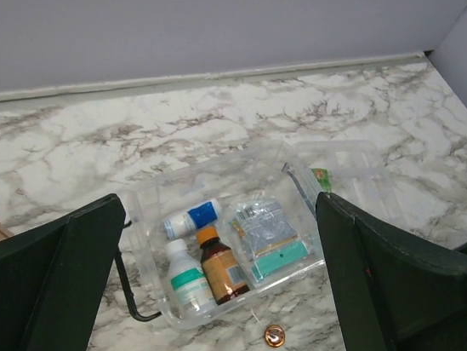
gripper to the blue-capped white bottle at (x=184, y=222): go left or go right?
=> Left, no doubt.
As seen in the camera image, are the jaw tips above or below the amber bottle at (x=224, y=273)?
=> In the camera image, the jaw tips are above the amber bottle at (x=224, y=273).
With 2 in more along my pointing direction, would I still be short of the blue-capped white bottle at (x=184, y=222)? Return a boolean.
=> True
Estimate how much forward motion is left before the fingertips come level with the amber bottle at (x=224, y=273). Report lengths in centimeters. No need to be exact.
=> 7 cm in the pointing direction.
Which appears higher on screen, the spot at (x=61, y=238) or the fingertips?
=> The fingertips are higher in the picture.
